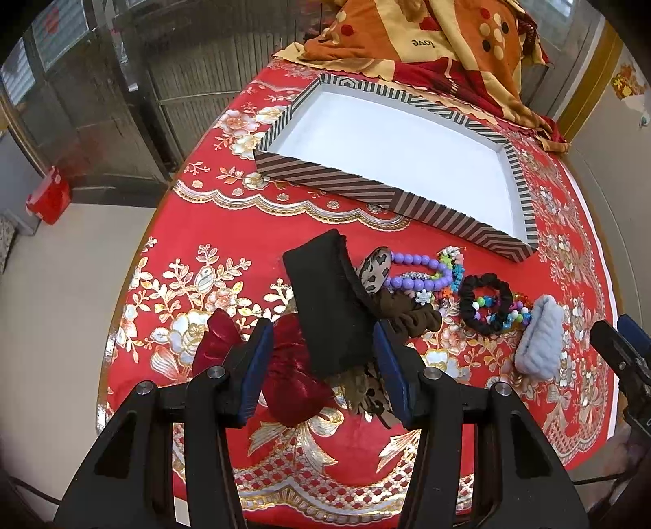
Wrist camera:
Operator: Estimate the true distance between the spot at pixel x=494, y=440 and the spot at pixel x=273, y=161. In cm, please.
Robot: ~26.1cm
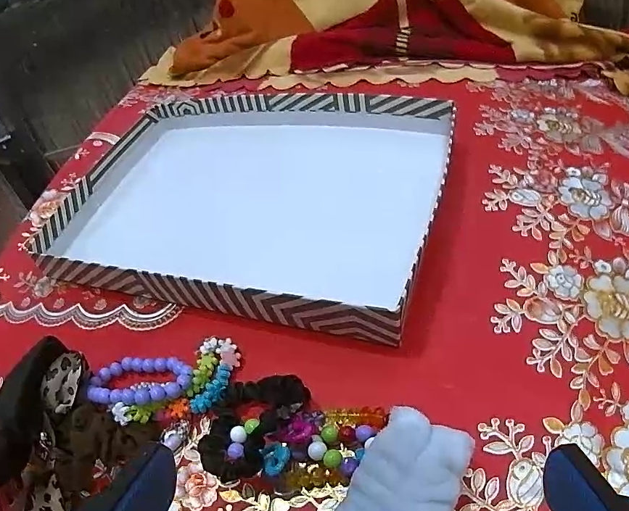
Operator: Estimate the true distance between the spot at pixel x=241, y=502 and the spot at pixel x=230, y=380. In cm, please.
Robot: ~7.4cm
